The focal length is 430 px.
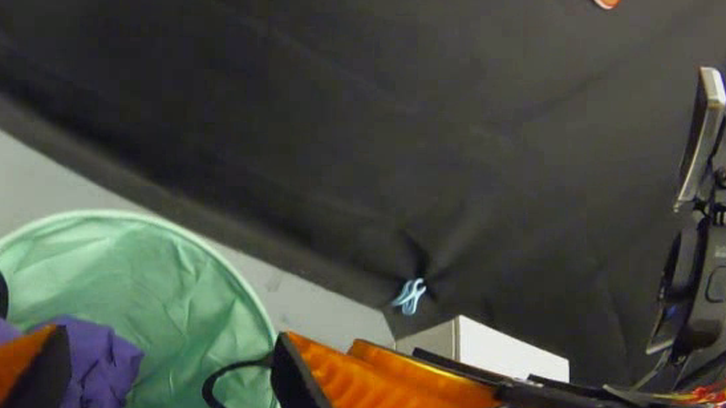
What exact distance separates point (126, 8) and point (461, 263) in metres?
0.91

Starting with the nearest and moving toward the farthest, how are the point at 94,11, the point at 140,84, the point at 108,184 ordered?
the point at 94,11 < the point at 140,84 < the point at 108,184

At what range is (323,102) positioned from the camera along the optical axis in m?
0.70

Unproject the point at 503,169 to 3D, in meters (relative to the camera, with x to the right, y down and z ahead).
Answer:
(0.289, -0.067, 0.822)

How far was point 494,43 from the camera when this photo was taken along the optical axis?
0.64 meters

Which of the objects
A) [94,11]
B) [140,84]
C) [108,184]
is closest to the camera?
[94,11]

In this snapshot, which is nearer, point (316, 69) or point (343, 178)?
point (316, 69)

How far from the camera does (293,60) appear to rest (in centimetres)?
63.2

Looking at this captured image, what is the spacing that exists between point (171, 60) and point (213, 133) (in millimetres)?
182

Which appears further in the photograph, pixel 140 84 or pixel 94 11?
pixel 140 84

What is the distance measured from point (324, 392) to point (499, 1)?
26.14 inches

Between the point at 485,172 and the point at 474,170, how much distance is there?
0.02 metres

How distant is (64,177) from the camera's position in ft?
2.34

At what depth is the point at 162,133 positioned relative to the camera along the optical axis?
0.72m

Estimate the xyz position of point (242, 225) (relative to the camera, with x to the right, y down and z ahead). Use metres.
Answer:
(-0.274, 0.057, 0.944)

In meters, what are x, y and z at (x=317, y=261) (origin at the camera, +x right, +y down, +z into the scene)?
(-0.107, 0.160, 1.049)

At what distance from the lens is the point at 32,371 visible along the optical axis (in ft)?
0.30

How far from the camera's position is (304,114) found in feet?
2.36

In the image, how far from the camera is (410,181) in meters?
0.86

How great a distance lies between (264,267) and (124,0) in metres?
0.76

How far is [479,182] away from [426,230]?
0.18 metres

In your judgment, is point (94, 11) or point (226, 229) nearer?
point (94, 11)

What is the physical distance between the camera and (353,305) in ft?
3.85
